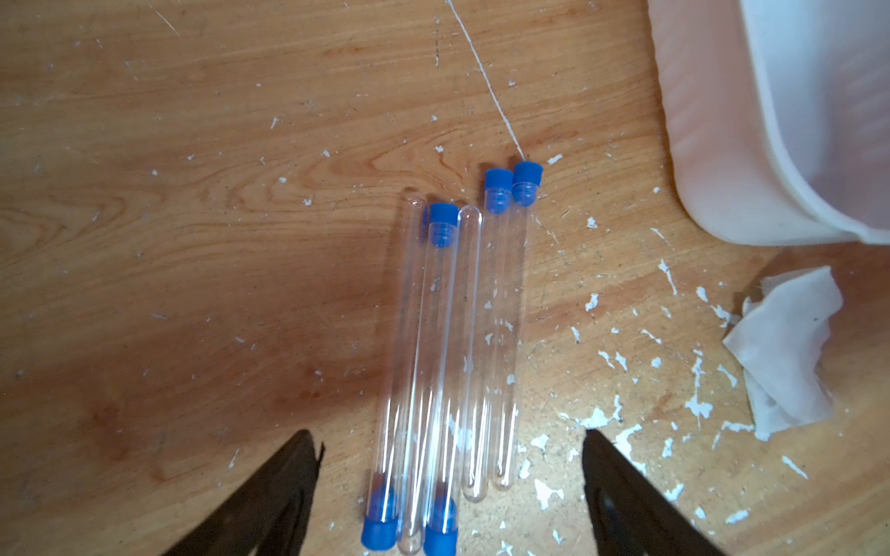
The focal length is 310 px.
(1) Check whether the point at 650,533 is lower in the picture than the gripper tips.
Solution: Yes.
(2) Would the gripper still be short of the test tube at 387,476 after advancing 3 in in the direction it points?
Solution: No.
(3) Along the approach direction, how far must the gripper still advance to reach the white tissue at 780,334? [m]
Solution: Looks like 0.091 m.
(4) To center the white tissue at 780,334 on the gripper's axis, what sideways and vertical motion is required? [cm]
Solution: To line the gripper up with the white tissue at 780,334 in its own frame, it should move 20.3 cm right and 3.2 cm down.
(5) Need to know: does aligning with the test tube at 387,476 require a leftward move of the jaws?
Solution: Yes.
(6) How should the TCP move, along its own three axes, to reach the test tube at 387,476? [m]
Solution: Using the gripper's own axes, the move from the fingertips to the test tube at 387,476 is 0.032 m left, 0.070 m down and 0.034 m forward.
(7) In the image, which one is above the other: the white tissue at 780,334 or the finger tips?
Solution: The white tissue at 780,334 appears above the finger tips in the image.
